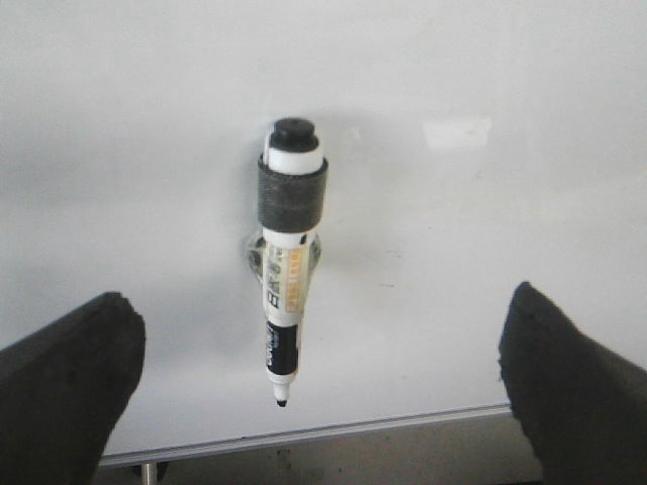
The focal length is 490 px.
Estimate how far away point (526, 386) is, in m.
0.09
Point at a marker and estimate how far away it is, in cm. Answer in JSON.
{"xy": [293, 167], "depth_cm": 15.5}
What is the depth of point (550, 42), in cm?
15.4
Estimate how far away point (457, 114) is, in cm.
16.9
